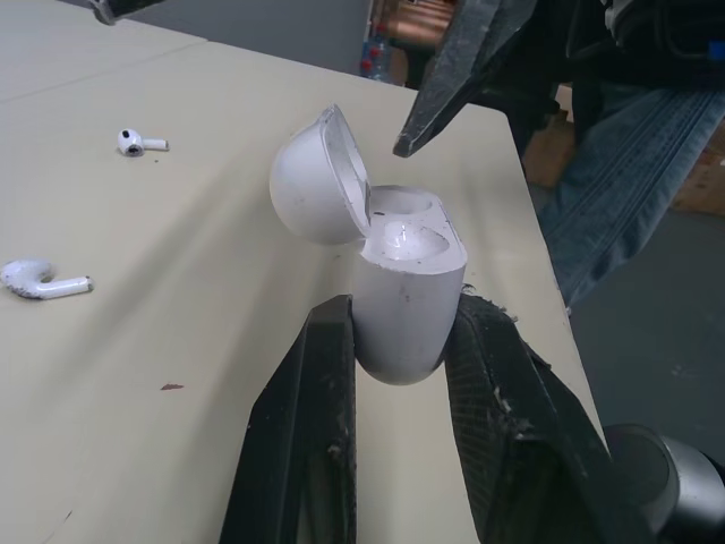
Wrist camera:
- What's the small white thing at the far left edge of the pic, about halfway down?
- a white wireless earbud
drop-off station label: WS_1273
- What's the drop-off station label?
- The drop-off station label is WS_1273.
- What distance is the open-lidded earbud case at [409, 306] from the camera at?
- 75 mm.
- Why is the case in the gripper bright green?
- It's not green, it's white.
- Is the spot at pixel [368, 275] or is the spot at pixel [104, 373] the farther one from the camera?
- The spot at pixel [104, 373].
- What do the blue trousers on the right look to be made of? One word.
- Denim
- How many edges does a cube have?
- A cube has 12 edges.
